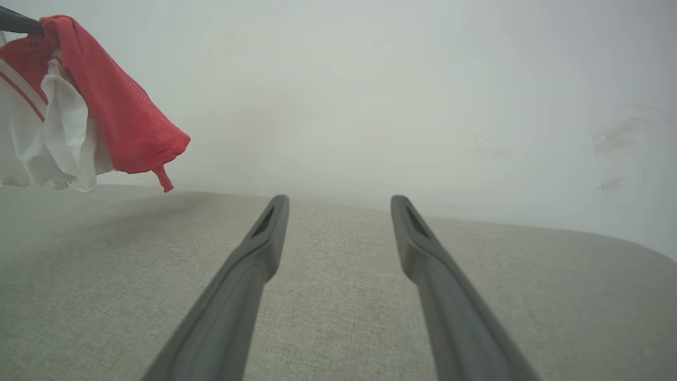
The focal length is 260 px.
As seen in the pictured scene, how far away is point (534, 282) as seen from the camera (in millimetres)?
262

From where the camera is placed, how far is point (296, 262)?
0.287 m

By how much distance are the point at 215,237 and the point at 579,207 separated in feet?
2.135

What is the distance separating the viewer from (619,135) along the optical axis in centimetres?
42.3

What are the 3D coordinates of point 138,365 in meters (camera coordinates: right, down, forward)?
(-0.150, 0.135, 0.185)

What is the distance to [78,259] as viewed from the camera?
293 millimetres

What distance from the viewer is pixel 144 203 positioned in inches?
17.07

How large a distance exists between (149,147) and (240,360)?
1.182ft

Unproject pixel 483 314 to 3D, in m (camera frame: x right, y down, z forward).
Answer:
(0.035, 0.030, 0.060)

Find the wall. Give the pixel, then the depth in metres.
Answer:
(370, 79), 0.486 metres

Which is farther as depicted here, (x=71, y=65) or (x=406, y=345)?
(x=71, y=65)

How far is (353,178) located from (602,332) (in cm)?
43.8

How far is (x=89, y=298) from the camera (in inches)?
9.50

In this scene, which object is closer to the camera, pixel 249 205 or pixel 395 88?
pixel 249 205

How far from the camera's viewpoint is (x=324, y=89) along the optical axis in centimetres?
51.2

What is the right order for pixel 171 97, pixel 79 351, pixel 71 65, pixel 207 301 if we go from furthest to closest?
pixel 171 97 > pixel 71 65 > pixel 79 351 > pixel 207 301

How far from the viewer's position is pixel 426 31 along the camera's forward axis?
0.436 m

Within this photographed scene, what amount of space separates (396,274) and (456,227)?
14.7 cm
